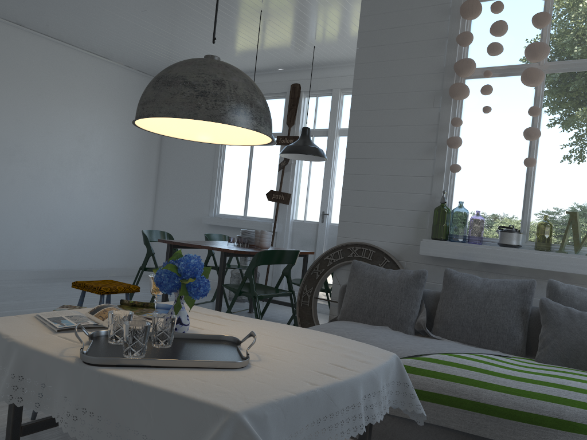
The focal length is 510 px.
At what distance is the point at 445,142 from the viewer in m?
4.25

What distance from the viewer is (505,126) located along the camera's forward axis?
408 cm

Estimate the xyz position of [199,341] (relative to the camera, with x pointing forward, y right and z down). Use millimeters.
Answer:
(2085, -387, 460)

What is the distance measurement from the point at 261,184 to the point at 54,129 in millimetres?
3298

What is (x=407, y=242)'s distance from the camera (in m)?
4.41

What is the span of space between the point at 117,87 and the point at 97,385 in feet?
26.5

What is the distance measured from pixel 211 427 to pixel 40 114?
24.7 feet

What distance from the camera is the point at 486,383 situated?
2737 mm

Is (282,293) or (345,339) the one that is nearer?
(345,339)

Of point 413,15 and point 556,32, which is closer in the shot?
point 556,32

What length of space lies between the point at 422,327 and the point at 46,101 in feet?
22.1

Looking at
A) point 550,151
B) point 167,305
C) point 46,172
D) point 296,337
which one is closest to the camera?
point 296,337

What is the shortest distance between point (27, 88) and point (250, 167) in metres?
3.50

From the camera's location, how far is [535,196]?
3.93 m

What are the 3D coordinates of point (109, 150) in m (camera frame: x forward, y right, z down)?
(8.70, -3.15, -1.34)

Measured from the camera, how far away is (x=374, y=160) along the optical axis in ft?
15.1

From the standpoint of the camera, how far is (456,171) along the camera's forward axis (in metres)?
4.09

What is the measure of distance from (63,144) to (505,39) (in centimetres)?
661

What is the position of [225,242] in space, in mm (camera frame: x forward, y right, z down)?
(6394, -855, 162)

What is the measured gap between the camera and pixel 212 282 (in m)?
8.70

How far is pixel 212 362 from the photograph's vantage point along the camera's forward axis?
5.71 ft

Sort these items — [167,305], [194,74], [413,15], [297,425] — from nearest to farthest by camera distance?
1. [297,425]
2. [194,74]
3. [167,305]
4. [413,15]

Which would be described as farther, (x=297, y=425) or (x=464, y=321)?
(x=464, y=321)
